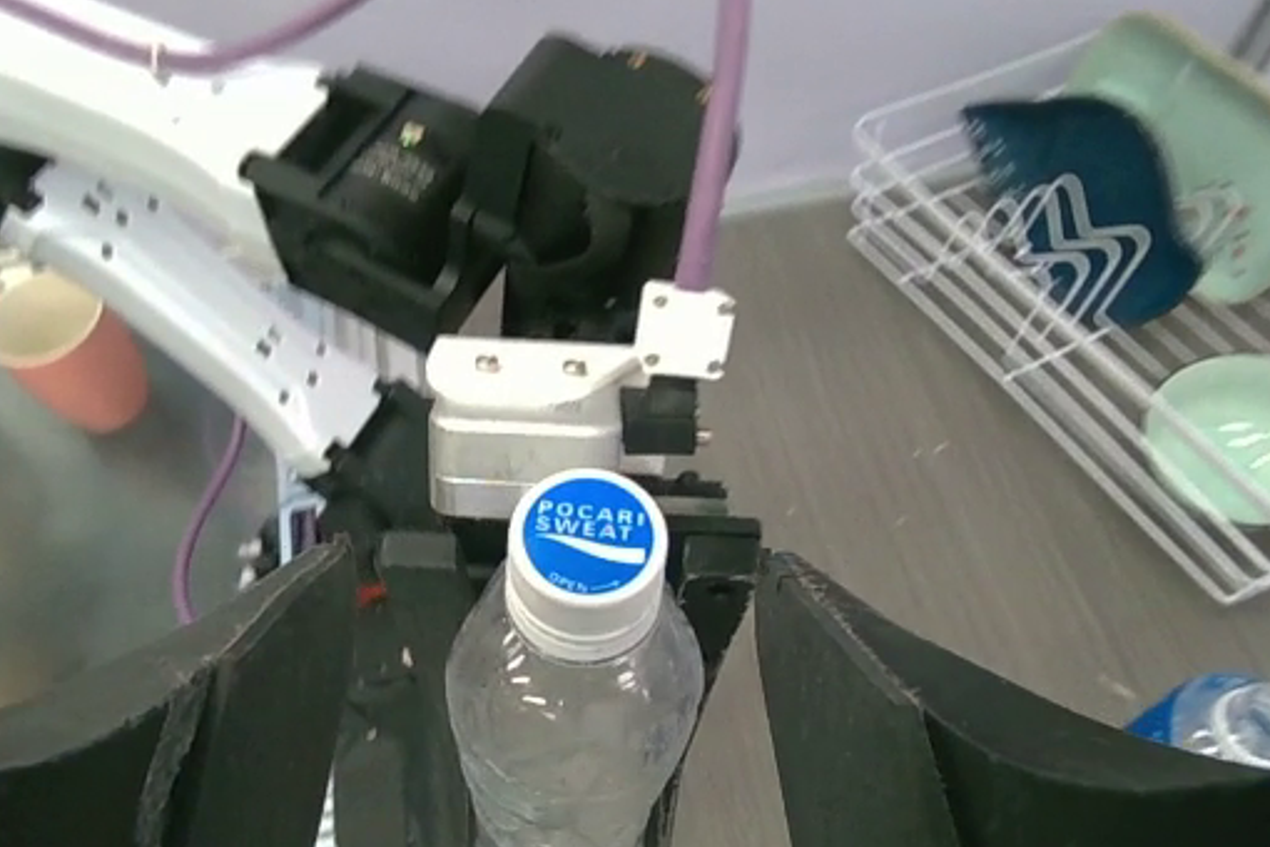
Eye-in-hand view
Question: In a depth visualization where nearer surfaces are drawn brighter, which would appear darker, the white bottle cap at column 591, row 541 or the blue-labelled bottle at column 1226, row 716?
Answer: the blue-labelled bottle

Question: If a ripple spread out evenly in all directions from the camera, which object would it pass second, the white bottle cap at column 591, row 541 or the blue-labelled bottle at column 1226, row 716?
Answer: the blue-labelled bottle

Question: Should a gripper that must stay clear of the blue-labelled bottle at column 1226, row 716 avoid moving right from the white bottle cap at column 591, row 541, as seen by the camera?
Answer: yes

Question: If you slide a sheet of paper up over the printed photo from its bottom edge, which of the white bottle cap at column 591, row 541 or the blue-labelled bottle at column 1226, row 716 gets hidden first?
Answer: the blue-labelled bottle

Question: If the white bottle cap at column 591, row 541 is tapped gently on its left side as the camera sees it, so it shifts a bit, are the blue-labelled bottle at column 1226, row 716 and the white bottle cap at column 591, row 541 further apart or closer together afterwards?
Answer: closer together

